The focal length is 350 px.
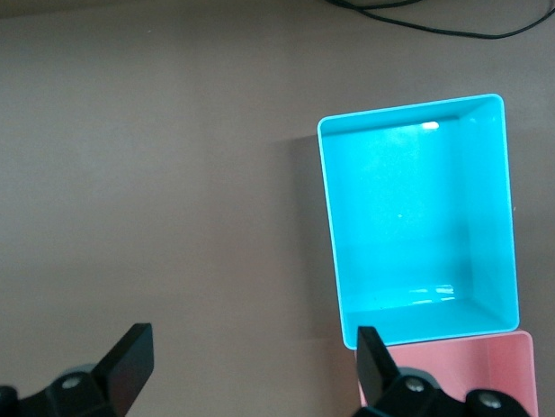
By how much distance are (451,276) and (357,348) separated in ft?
1.610

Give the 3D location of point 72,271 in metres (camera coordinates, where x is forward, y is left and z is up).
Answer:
(0.591, 0.349, -0.107)

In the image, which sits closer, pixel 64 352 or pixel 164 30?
pixel 164 30

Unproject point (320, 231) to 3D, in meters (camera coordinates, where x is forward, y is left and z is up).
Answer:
(0.566, -0.070, -0.036)

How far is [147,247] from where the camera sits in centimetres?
58.1

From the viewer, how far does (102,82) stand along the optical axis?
557mm

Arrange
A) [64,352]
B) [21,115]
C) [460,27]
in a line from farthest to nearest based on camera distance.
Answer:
[64,352] → [21,115] → [460,27]

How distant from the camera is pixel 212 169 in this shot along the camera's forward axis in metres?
0.564

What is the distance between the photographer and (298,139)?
55.3cm

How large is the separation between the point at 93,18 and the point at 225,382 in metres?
0.635

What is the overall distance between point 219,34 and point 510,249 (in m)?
0.524

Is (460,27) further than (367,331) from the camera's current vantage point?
Yes

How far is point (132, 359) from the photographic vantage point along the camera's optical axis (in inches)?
5.11

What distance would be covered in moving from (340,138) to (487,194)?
0.750ft

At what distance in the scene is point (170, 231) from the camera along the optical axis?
0.577 metres

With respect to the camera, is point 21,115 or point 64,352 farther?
point 64,352

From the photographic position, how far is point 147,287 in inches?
23.16

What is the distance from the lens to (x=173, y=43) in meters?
0.546

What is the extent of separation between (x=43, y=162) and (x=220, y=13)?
37.7cm

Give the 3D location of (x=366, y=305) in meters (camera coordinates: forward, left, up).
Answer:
(0.575, -0.148, -0.161)

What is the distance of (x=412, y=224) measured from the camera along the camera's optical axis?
559mm

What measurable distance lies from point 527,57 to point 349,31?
277mm

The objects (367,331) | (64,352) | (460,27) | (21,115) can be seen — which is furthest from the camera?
(64,352)
